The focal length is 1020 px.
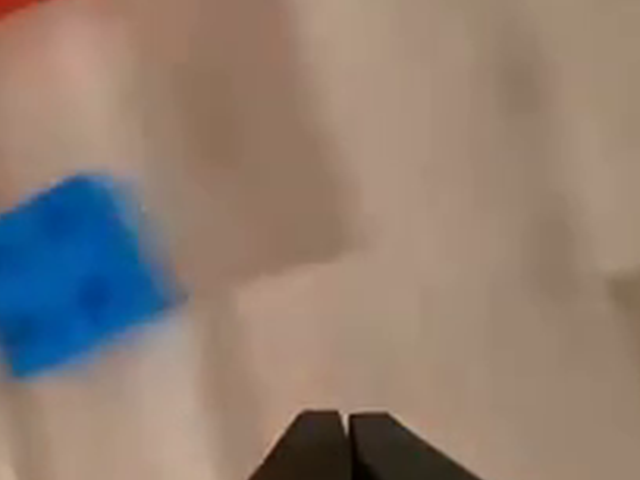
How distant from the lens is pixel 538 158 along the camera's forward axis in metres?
0.210

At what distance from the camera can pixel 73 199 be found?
20.4 cm

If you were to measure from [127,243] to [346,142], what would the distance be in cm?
5.1

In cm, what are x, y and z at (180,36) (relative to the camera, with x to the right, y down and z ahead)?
(-3.1, -4.5, 22.5)

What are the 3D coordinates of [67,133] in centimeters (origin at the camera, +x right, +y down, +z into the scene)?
(-5.7, -2.4, 22.7)

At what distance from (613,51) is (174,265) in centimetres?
10.1

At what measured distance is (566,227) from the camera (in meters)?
0.208

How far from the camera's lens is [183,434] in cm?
21.7

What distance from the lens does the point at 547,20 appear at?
0.697ft

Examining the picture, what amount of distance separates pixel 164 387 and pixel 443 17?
0.322 feet

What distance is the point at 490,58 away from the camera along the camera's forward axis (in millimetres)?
214

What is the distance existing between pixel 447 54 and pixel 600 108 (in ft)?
0.108

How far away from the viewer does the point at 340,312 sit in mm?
214

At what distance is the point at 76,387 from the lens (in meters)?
0.221

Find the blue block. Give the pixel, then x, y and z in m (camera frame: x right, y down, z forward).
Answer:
(70,274), at (-0.051, 0.007, 0.203)
